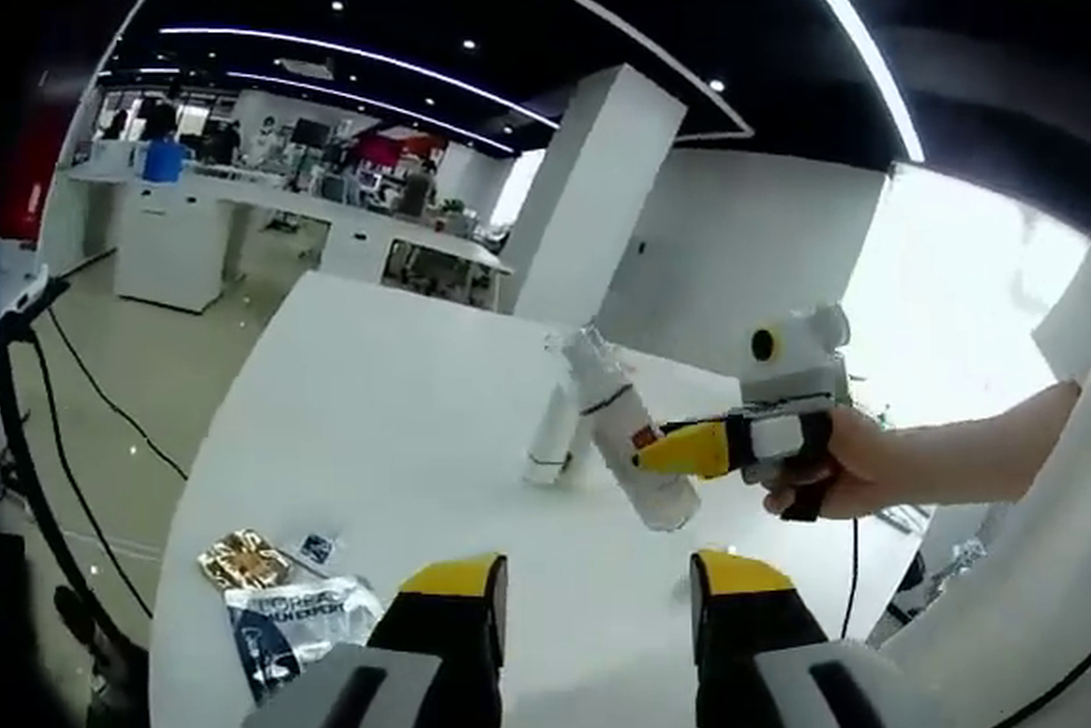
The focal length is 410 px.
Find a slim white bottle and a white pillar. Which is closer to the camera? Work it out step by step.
Slim white bottle: pixel (610, 404), depth ≈ 21.2 cm
White pillar: pixel (610, 144), depth ≈ 256.6 cm
Comparison: 21.2 < 256.6
Closer to the camera: slim white bottle
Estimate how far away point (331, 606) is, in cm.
19.9
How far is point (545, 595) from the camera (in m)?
0.308
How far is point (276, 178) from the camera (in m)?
3.627
